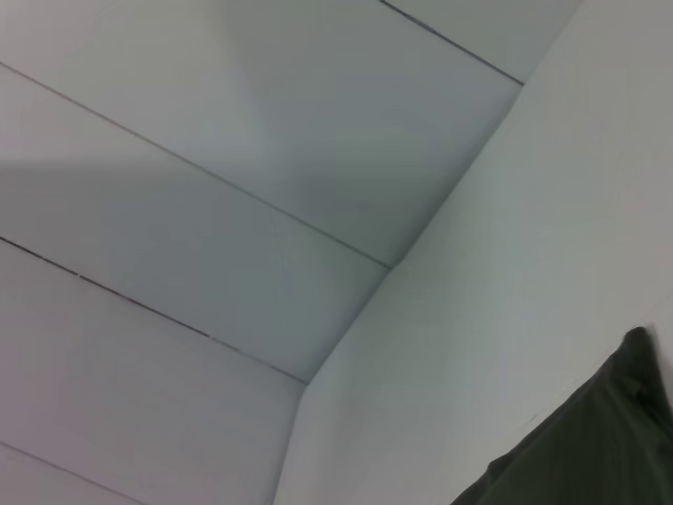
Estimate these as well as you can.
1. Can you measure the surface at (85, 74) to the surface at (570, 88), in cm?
roughly 74.4cm
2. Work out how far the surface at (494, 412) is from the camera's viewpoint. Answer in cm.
roughly 56.3cm
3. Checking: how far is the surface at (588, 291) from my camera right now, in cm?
roughly 51.9cm
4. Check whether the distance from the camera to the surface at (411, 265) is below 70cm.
no
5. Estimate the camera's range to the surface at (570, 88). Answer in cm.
roughly 78.2cm
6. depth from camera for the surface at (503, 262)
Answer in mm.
roughly 709mm
